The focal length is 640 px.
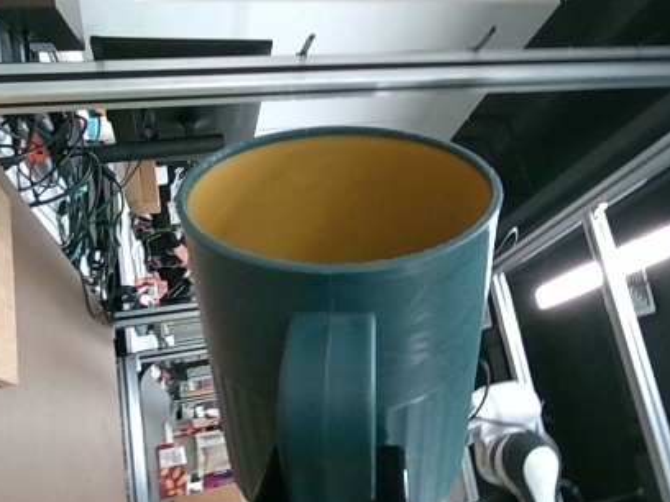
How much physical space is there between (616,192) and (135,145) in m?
1.105

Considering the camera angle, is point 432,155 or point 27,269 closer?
point 432,155

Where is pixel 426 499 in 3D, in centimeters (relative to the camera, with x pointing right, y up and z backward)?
(2.3, -6.3, -16.2)

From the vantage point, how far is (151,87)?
0.685 m

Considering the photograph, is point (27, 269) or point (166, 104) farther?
point (27, 269)

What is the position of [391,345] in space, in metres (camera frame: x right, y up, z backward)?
(0.012, -0.019, -0.131)

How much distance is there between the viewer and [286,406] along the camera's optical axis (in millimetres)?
116

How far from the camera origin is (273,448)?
0.147 metres

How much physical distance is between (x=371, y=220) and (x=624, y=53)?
854mm

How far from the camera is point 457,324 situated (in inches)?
5.38

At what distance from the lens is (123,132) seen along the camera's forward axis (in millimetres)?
1365

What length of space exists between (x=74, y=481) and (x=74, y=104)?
0.670 meters

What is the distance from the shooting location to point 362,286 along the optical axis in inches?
4.77

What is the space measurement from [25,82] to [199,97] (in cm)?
17.1

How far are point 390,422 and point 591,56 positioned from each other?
33.51 inches

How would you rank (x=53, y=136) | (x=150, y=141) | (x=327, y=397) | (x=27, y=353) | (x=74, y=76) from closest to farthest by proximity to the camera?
(x=327, y=397) < (x=74, y=76) < (x=27, y=353) < (x=53, y=136) < (x=150, y=141)

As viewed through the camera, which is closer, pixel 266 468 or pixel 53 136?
pixel 266 468

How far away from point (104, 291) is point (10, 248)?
82.6 cm

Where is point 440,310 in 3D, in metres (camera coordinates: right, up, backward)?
(0.022, -0.012, -0.131)

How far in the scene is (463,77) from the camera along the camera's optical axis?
780mm

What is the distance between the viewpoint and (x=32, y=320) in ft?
3.040

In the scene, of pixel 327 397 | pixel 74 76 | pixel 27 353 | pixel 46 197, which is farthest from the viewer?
pixel 46 197

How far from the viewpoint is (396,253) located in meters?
0.182
